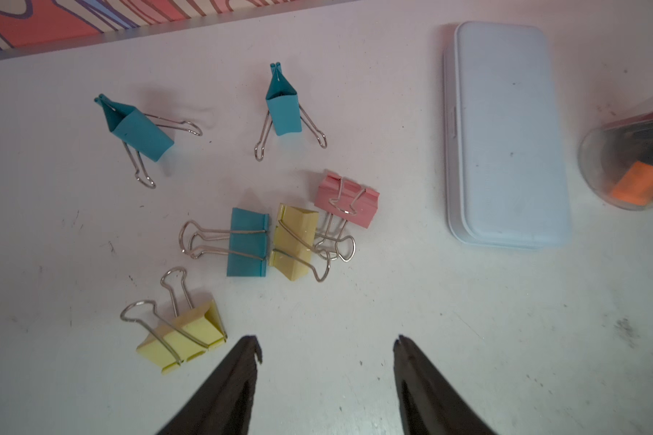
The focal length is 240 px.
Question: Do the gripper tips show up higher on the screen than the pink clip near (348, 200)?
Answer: no

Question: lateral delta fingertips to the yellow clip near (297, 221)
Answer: left: 20 mm

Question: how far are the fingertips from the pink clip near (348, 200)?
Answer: about 122 mm

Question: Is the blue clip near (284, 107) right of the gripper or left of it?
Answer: left

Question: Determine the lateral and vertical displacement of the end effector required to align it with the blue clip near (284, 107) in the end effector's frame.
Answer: left: 32 mm, up: 70 mm

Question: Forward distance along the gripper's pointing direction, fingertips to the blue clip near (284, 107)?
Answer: about 155 mm

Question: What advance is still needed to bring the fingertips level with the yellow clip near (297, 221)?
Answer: about 102 mm

